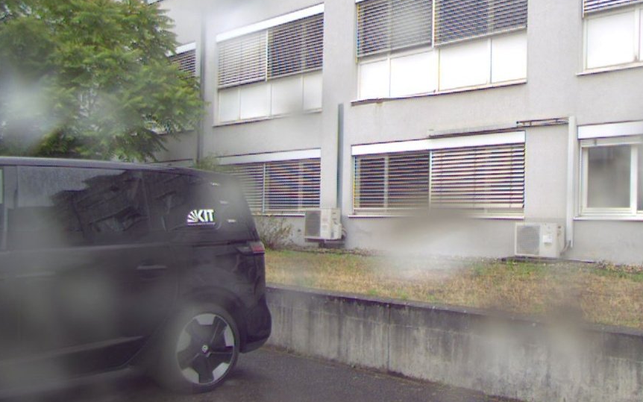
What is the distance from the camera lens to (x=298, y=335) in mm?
7898

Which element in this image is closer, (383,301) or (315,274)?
(383,301)

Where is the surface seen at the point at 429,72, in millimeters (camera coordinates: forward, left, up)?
(13916, -2061, 2352)

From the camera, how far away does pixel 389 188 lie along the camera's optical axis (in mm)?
14607

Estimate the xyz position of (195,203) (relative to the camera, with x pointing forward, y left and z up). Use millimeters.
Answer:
(6473, 1079, -29)

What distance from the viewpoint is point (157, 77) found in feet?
54.6

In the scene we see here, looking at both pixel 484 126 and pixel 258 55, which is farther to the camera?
pixel 258 55

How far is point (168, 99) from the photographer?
1574 centimetres

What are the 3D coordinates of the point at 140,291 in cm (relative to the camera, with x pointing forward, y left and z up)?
(595, 143, -70)

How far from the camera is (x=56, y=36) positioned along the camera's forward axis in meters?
16.6

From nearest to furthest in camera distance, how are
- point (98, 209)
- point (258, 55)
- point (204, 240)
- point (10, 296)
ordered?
1. point (10, 296)
2. point (98, 209)
3. point (204, 240)
4. point (258, 55)

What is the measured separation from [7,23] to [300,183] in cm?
699

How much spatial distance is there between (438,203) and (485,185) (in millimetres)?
1318

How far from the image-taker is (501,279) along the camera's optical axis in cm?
846

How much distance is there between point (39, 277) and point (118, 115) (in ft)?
34.1

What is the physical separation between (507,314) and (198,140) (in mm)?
14711

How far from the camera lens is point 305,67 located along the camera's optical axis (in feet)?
55.0

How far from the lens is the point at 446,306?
21.0 feet

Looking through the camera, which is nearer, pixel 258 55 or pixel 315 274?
pixel 315 274

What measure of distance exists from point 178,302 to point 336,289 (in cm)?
185

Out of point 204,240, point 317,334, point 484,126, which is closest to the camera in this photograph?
point 204,240

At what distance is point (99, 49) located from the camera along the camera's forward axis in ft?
52.8

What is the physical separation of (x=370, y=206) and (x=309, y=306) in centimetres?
752
